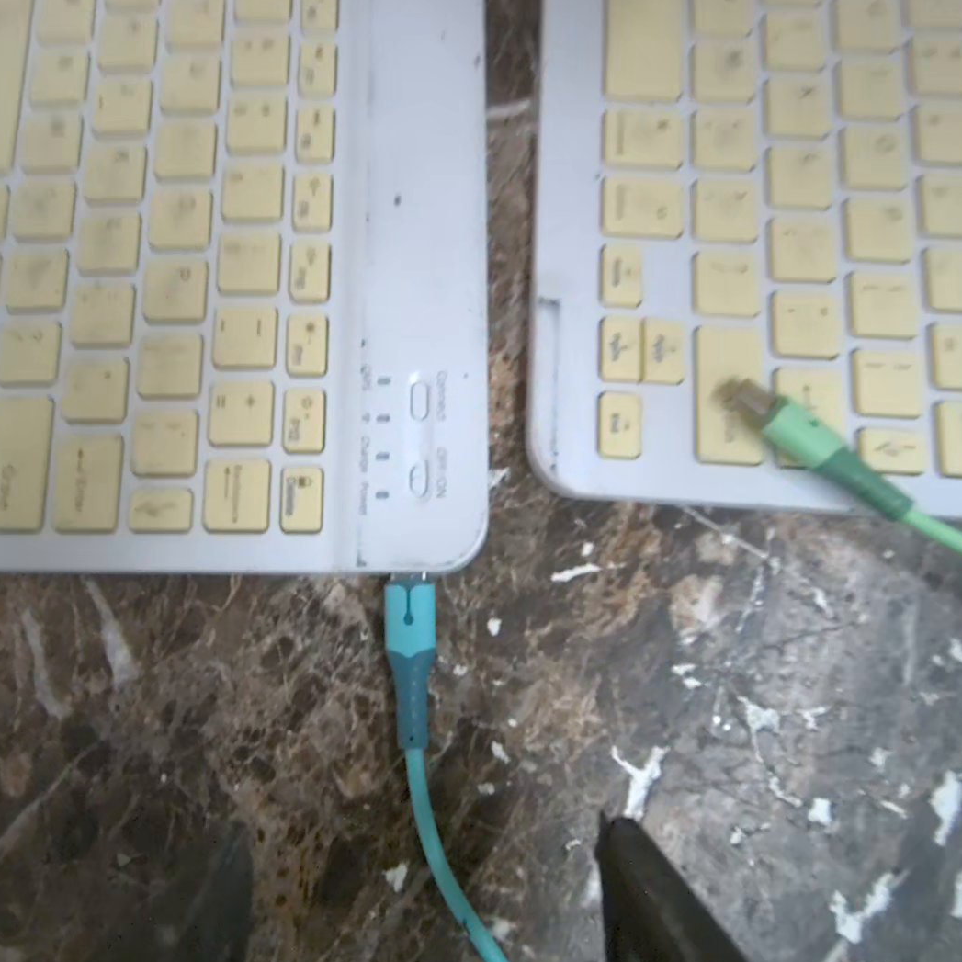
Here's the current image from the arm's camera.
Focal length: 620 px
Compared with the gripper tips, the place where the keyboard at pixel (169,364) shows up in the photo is higher.
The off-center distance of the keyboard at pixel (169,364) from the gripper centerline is 58 millimeters left.
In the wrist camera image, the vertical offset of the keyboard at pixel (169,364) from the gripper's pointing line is 51 millimeters up.
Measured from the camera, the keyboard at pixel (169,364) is 141 millimeters away.
